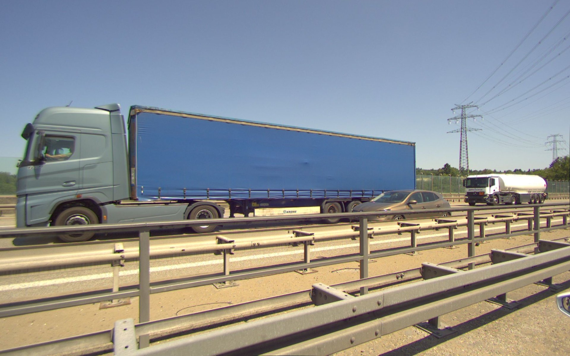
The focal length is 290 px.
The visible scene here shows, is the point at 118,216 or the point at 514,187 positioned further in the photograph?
the point at 514,187

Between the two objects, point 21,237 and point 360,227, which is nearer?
point 360,227

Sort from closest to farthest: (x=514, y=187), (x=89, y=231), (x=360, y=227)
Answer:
1. (x=360, y=227)
2. (x=89, y=231)
3. (x=514, y=187)

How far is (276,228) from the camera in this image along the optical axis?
1075 cm

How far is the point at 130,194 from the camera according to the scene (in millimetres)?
8946

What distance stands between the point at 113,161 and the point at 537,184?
144 feet

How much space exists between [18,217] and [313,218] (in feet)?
52.8

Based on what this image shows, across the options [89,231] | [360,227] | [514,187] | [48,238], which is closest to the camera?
[360,227]

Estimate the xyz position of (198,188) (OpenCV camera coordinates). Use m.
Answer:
(-3.02, 0.26, 9.96)

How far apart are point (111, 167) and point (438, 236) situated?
9.93m

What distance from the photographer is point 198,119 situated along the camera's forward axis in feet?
32.9

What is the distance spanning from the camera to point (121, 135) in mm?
9015

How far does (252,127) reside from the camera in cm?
1109

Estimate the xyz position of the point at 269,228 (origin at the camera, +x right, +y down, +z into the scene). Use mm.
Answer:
(-625, 1687, 10522)

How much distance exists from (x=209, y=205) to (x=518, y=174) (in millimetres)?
36839

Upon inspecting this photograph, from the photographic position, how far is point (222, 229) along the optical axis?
405 inches

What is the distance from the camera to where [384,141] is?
14837 mm

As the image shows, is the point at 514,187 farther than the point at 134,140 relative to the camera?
Yes

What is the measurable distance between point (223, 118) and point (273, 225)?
14.5 ft

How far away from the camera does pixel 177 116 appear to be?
9.80 m

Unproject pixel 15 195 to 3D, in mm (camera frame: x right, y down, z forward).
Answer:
(-16131, 905, 17374)

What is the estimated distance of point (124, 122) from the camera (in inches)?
356

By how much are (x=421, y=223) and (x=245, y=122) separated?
7134 mm
